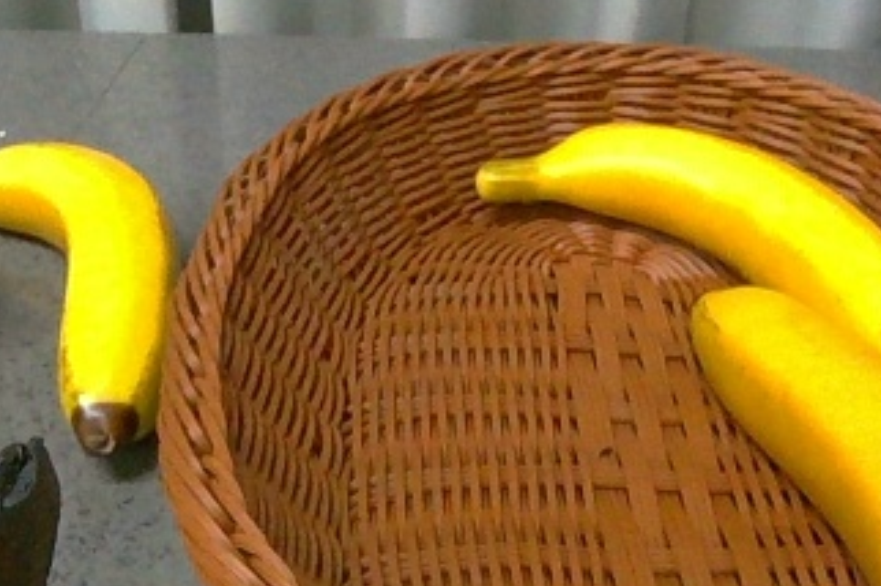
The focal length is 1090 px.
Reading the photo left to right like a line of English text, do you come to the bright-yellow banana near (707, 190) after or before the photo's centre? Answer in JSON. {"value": "after"}
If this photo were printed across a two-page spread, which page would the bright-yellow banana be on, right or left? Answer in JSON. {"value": "right"}
